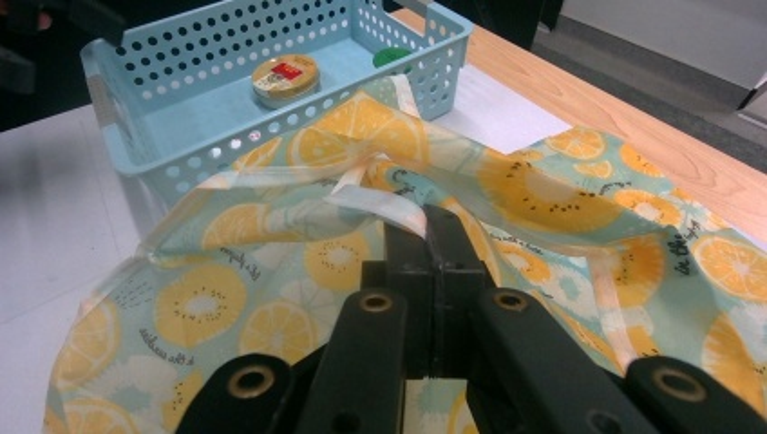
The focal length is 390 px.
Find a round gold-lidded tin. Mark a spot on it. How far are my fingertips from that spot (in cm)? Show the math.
Where the fingertips would meet: pixel (413, 239), depth ≈ 11.2 cm
Round gold-lidded tin: pixel (286, 76), depth ≈ 39.8 cm
Ahead = object depth - fingertip depth = 39.8 - 11.2 = 28.6 cm
Right of the fingertips ≈ -10.6 cm
Down from the fingertips ≈ -14.8 cm
Distance = sqrt(ahead^2 + right^2 + down^2) = sqrt(28.6^2 + (-10.6)^2 + (-14.8)^2) = 33.9 cm
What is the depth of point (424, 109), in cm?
36.6
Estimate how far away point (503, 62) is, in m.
0.477
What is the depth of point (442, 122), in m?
0.383
